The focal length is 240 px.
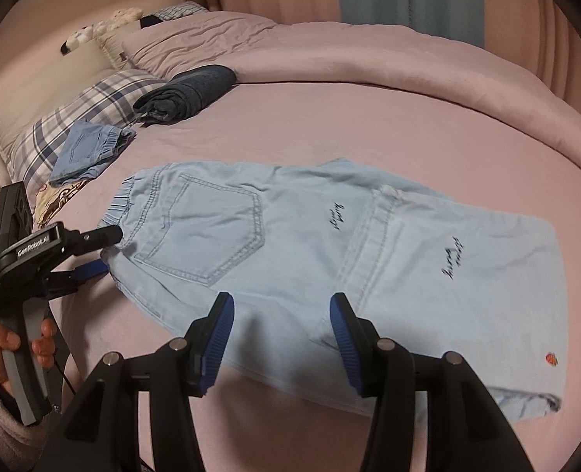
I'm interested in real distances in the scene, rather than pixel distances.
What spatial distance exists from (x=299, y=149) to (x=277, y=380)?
0.252 m

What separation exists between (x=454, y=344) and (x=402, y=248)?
0.075 m

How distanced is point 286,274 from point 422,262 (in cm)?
9.5

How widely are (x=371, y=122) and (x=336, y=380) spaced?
332 millimetres

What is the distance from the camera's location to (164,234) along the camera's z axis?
194mm

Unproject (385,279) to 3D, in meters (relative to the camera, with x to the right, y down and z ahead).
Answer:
(0.061, 0.028, 0.145)

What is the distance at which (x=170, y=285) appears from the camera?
6.61 inches

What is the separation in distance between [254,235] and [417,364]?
0.467 ft

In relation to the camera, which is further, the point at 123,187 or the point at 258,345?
the point at 123,187

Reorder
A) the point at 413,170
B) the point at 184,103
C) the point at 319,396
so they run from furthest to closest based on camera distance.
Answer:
the point at 184,103, the point at 413,170, the point at 319,396

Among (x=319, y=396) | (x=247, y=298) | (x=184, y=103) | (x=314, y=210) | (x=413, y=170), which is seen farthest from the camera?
(x=184, y=103)

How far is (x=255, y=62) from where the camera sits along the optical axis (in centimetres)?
48.6

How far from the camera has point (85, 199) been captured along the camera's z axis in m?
0.321

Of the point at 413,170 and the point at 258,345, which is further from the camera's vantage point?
the point at 413,170

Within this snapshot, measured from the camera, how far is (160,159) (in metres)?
0.339

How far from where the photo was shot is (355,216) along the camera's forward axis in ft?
0.584

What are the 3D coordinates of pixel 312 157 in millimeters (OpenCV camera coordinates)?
(26, -93, 271)

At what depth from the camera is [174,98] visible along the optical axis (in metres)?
0.402

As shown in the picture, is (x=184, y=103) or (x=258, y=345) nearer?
(x=258, y=345)

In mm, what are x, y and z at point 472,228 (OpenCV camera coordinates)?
(146, -6, 151)

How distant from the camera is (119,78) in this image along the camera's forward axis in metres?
0.519

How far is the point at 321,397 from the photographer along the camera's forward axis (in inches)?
4.62

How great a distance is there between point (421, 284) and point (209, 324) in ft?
0.418
